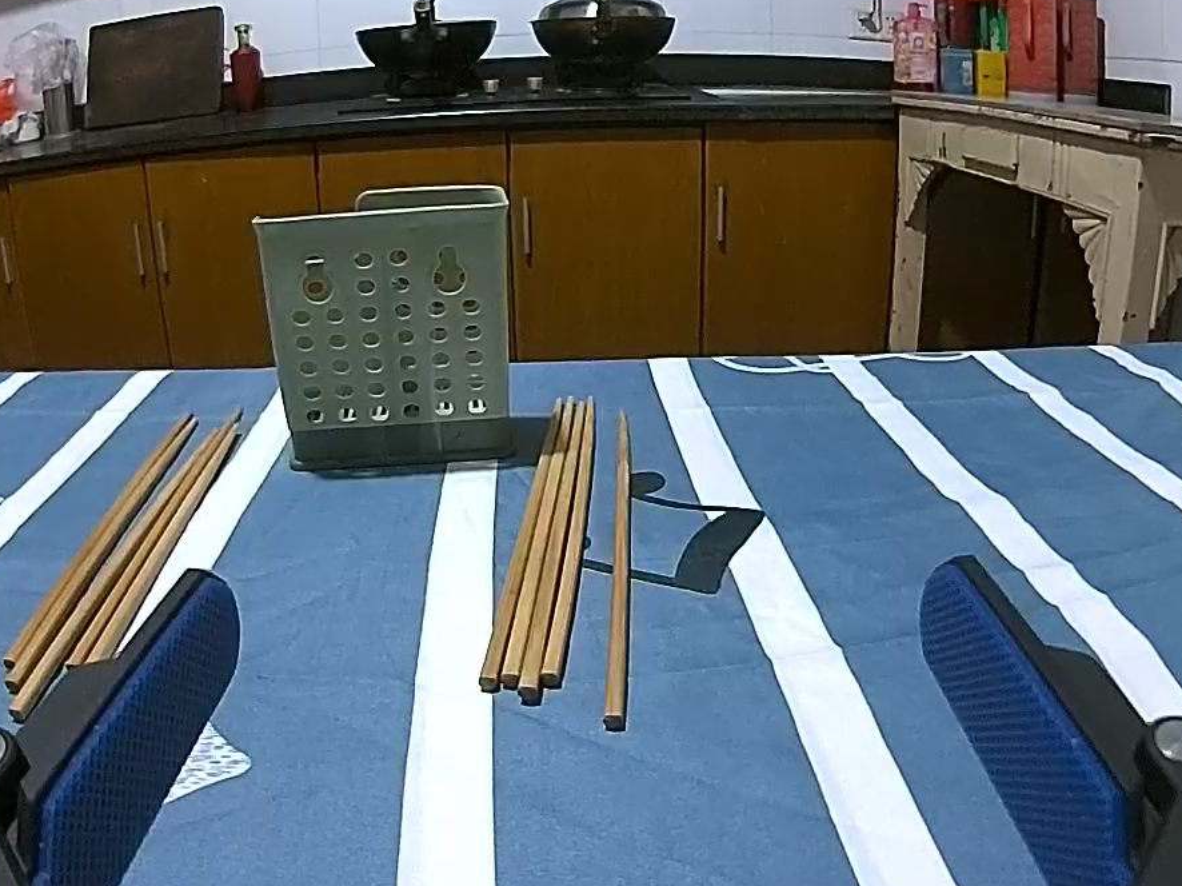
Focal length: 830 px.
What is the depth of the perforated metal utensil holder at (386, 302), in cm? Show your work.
Physical size ≈ 13.1 cm
Edges: (271, 335), (508, 319)
Size in the image = √((508 − 271)² + (335 − 319)²) = 238 px
Depth = focal length × physical size / size in the image = 830 × 13.1 / 238 = 45.7 cm
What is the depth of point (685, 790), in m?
0.23
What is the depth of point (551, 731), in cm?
26.3
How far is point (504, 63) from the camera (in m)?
2.08
